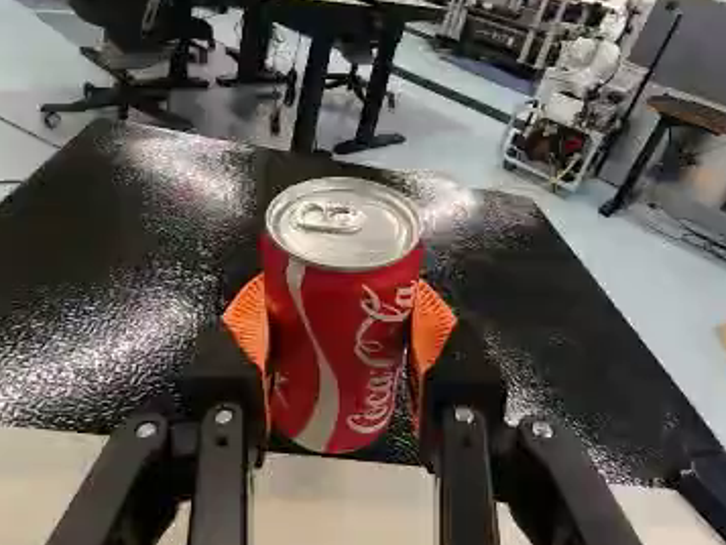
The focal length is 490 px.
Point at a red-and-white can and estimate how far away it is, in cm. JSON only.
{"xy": [342, 236], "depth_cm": 17.3}
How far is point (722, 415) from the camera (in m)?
1.527
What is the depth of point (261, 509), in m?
0.202
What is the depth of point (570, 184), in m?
2.741
